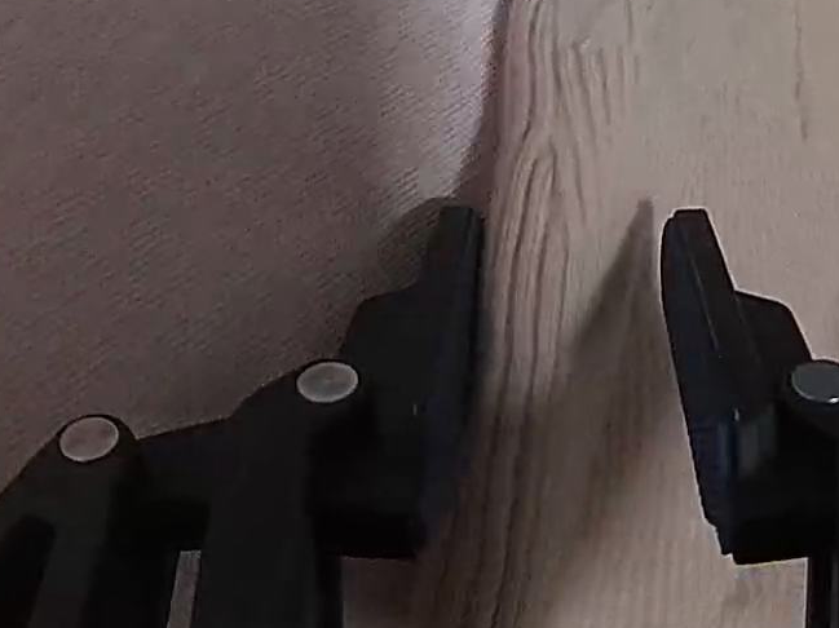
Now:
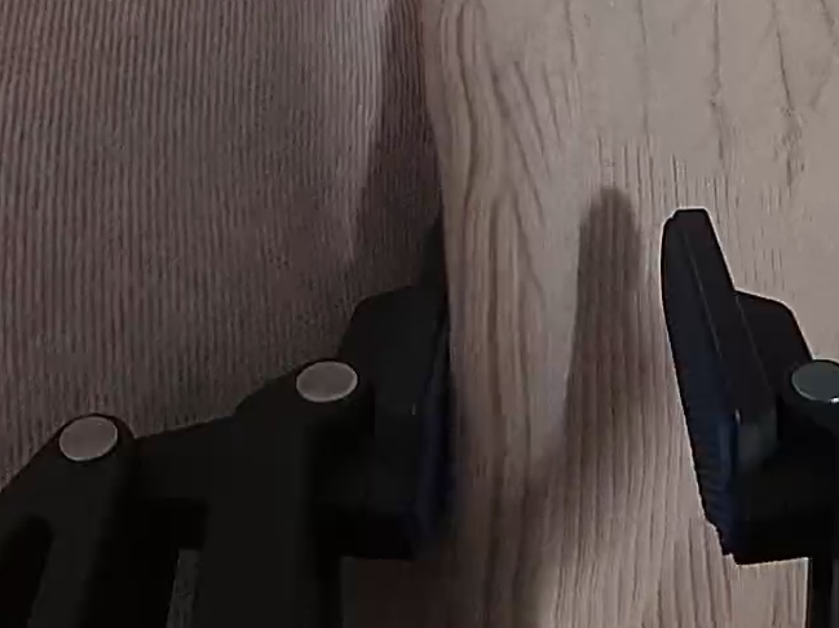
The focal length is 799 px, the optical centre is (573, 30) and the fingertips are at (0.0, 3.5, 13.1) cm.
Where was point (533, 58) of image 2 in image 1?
[608, 60]
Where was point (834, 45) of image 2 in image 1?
out of view
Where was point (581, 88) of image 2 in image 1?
[652, 88]
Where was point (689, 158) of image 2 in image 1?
[758, 153]
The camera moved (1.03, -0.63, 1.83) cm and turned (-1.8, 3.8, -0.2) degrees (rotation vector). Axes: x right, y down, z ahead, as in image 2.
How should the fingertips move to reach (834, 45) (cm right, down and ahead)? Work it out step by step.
Match in image 1: out of view, so can't triangulate
Depth by eye ≈ 21.7 cm
Right of the camera ≈ 7.4 cm
Down from the camera ≈ 0.4 cm
Offset = (right, down, depth) - fingertips = (7.4, 0.4, 21.7) - (0.0, 3.5, 13.1) = (7.4, -3.1, 8.6) cm
Would closing now pinch that exact spot? no
